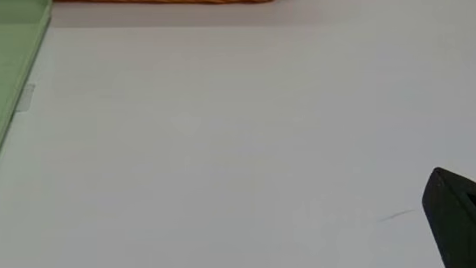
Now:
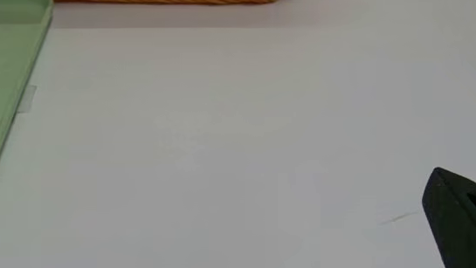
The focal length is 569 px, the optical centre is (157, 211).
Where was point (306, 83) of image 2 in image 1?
[305, 82]
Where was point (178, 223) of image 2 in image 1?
[176, 221]
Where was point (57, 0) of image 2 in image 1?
out of view
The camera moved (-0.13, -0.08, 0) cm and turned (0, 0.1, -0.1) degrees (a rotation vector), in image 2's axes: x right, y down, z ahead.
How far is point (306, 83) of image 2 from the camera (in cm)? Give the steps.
Match in image 1: (305, 82)
Lens distortion: small
Corrected for the turn = (305, 82) rotated by (0, -0.1, 0.1) degrees = (304, 82)
Disparity in x = 304 − 306 = -2 px, too small to triangulate
Depth by eye ≈ 35.9 cm
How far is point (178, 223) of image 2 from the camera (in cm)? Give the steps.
Match in image 1: (176, 221)
Lens distortion: small
Corrected for the turn = (176, 221) rotated by (0, -0.1, 0.1) degrees = (175, 221)
Disparity in x = 175 − 178 = -3 px, too small to triangulate
Depth by eye ≈ 26.7 cm
